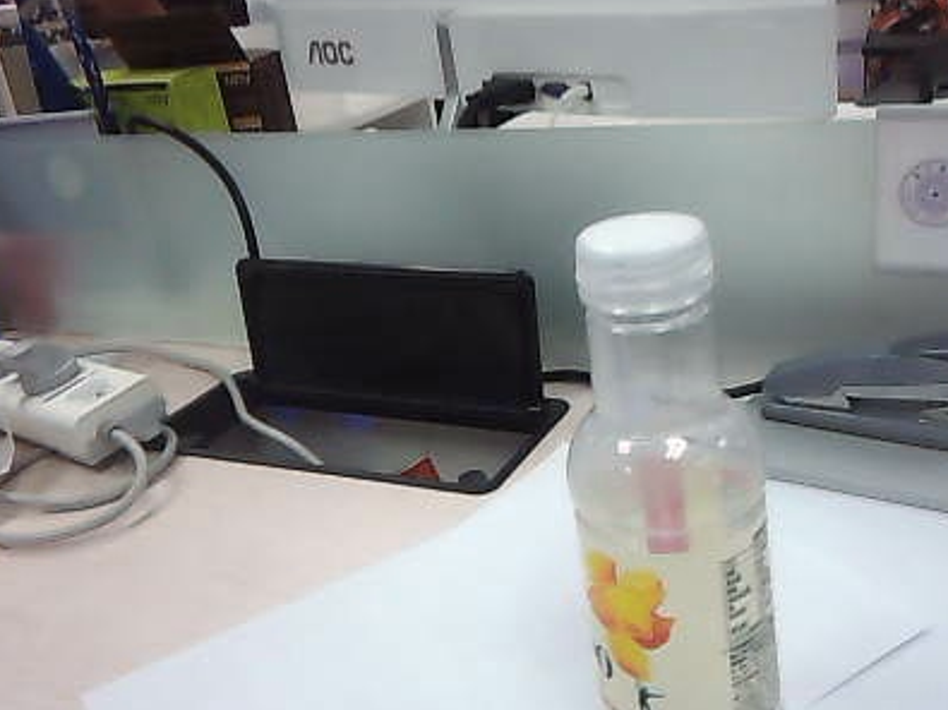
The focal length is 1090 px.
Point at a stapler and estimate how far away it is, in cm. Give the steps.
Pixel: (908, 396)
Edge pixels: (887, 439), (902, 344)
Size in pixels = sqrt((902 - 887)**2 + (439 - 344)**2) = 96 px
Real size ~ 5.1 cm
Depth = focal length * real size / size in pixels = 1090 * 5.1 / 96 = 57.9 cm
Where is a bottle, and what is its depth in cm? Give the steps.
Pixel: (663, 471)
Edge pixels: (576, 520), (765, 505)
Size in pixels = sqrt((765 - 576)**2 + (520 - 505)**2) = 190 px
Real size ~ 5.9 cm
Depth = focal length * real size / size in pixels = 1090 * 5.9 / 190 = 33.8 cm
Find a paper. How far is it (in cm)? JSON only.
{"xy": [370, 687], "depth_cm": 45.9}
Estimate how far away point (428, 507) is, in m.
0.59
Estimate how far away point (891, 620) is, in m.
0.46
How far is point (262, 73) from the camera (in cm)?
110.1
